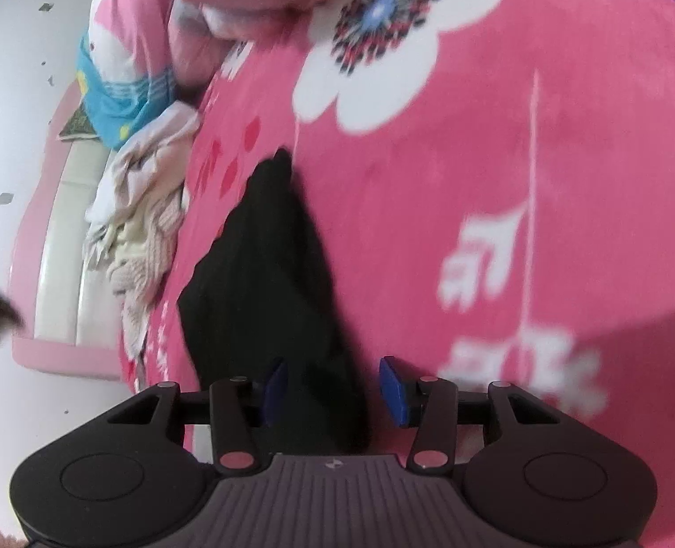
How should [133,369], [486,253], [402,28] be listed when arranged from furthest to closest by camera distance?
[133,369]
[402,28]
[486,253]

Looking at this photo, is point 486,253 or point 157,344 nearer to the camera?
point 486,253

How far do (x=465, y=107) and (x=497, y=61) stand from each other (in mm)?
35

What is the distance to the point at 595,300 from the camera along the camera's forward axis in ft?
0.303

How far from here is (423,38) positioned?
17.9 centimetres

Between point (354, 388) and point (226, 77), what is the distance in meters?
0.659

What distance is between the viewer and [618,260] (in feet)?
0.287

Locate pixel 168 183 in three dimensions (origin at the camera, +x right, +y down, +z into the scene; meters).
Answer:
(-0.327, -0.180, 0.575)

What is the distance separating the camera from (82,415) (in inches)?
35.78

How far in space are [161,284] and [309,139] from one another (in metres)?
0.511

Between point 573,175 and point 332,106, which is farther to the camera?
point 332,106

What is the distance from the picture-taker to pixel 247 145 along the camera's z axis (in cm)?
38.4

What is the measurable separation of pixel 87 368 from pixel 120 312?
0.258m

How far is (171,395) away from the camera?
8.0 centimetres

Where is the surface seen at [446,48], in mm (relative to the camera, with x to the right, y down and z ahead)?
(67, -140, 164)

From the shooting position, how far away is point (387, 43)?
206 millimetres

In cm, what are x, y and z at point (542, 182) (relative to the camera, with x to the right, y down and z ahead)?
(8.5, -3.8, 11.5)

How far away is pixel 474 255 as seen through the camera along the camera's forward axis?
0.136m

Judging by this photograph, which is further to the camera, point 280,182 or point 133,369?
point 133,369

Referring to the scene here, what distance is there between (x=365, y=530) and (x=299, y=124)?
12.16 inches

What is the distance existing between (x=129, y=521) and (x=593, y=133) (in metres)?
0.180

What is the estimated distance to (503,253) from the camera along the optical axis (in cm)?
12.5

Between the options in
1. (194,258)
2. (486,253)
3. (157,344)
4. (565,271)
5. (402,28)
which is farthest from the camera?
(157,344)
